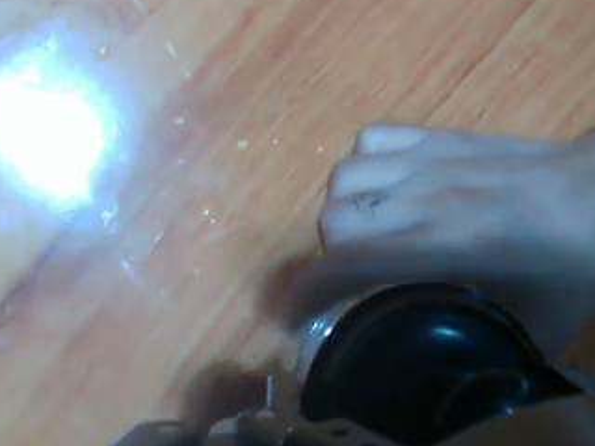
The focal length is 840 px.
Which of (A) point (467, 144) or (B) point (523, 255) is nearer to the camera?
(B) point (523, 255)

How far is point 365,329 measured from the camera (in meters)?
0.20

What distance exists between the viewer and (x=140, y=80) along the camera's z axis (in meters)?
0.30

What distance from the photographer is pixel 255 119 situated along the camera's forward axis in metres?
0.31

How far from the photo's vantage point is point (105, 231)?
303 mm

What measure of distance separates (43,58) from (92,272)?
0.08 metres

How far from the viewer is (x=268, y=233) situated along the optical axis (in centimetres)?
31.4

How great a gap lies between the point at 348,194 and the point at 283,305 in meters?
0.05

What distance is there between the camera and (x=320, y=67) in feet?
1.03

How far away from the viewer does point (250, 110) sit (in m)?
0.31

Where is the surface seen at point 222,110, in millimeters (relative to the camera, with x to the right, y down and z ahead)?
(-28, -42, 309)

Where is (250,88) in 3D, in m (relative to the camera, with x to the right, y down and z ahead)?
(-0.018, -0.050, 0.311)

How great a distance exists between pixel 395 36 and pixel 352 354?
6.25 inches

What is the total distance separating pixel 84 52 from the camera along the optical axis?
0.30m

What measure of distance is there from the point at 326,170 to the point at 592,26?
4.77 inches

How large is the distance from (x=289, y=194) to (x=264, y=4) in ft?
0.23

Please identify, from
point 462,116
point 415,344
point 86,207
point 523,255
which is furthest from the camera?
point 462,116

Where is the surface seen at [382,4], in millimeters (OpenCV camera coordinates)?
(32, -83, 318)

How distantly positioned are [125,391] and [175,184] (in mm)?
77

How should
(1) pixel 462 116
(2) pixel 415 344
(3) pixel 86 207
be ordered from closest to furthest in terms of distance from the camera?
1. (2) pixel 415 344
2. (3) pixel 86 207
3. (1) pixel 462 116

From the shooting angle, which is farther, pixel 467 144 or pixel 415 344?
pixel 467 144

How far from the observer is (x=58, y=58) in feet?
0.98

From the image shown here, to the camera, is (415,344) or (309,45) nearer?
(415,344)
